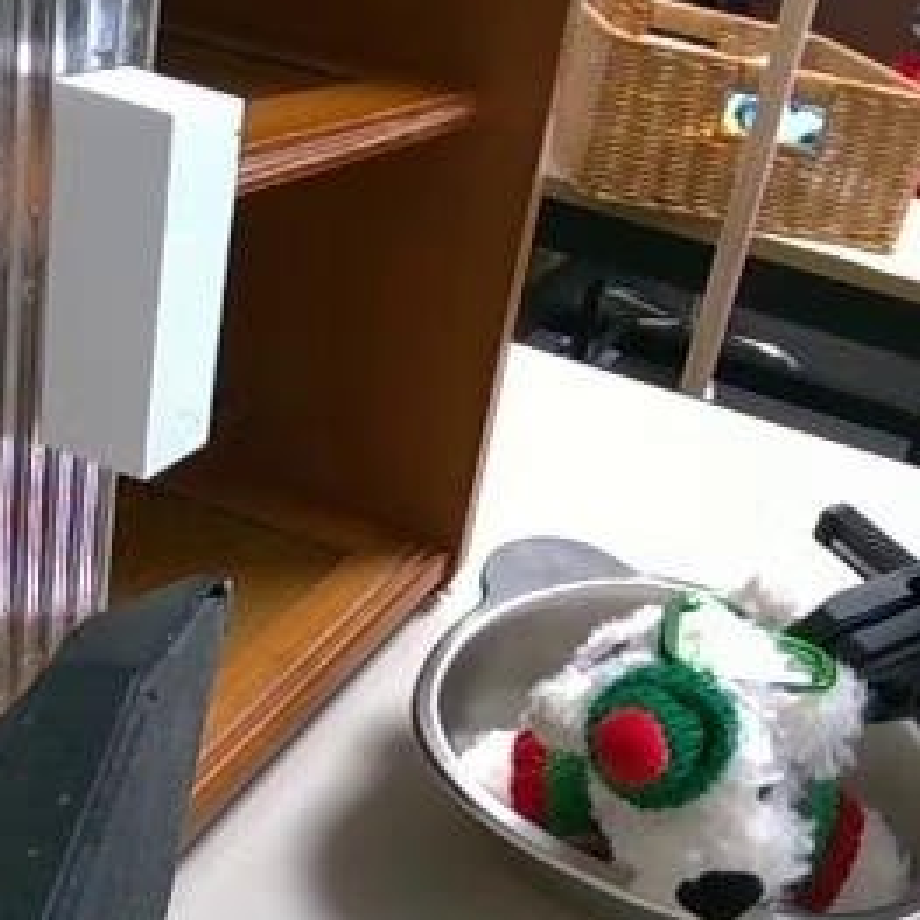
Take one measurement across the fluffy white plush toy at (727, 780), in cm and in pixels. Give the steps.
Physical size ≈ 7.0 cm
Edge pixels: (631, 877), (841, 667)
Size in the image = sqrt((841 - 631)^2 + (877 - 667)^2) = 297 px
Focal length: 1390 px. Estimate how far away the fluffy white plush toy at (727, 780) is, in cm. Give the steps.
Distance from the camera = focal length * physical size / size in the image = 1390 * 7.0 / 297 = 32.8 cm
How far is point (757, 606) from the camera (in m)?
0.386
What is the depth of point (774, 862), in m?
0.320
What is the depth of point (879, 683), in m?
0.333
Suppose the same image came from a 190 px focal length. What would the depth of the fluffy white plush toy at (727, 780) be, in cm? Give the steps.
Distance from the camera = focal length * physical size / size in the image = 190 * 7.0 / 297 = 4.5 cm
